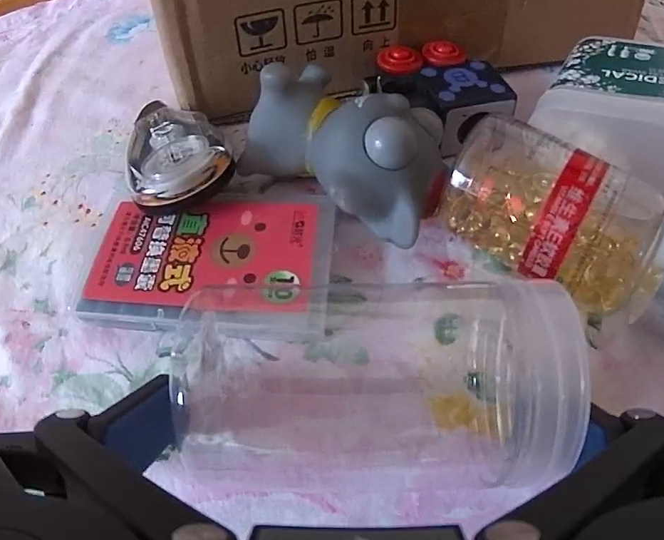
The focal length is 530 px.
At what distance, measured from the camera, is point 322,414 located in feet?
0.406

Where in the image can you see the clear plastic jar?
[384,383]

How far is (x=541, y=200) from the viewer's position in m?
0.146

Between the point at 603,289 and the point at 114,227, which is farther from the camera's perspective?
the point at 114,227

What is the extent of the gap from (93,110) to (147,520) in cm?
23.6

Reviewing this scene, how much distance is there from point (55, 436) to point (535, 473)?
4.10 inches

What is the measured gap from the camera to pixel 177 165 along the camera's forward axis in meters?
0.177

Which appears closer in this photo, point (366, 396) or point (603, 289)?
point (366, 396)

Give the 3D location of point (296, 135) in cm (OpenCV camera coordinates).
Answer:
(-1.2, -4.5, 17.6)

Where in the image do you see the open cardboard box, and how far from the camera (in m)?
(398, 12), 0.207 m

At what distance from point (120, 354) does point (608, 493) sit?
0.148 m

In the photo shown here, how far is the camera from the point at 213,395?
0.124 meters

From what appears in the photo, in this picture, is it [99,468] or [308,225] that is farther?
[308,225]

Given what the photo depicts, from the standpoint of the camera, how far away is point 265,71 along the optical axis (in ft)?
0.562

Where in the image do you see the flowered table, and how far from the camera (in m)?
[6, 290], 0.180 m

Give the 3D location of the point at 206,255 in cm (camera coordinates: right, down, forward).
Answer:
(-4.2, -0.5, 17.4)

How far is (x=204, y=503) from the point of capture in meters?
0.134

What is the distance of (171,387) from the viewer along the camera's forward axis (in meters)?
0.124

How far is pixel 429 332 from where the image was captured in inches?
4.93

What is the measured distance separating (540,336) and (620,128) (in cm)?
8.6
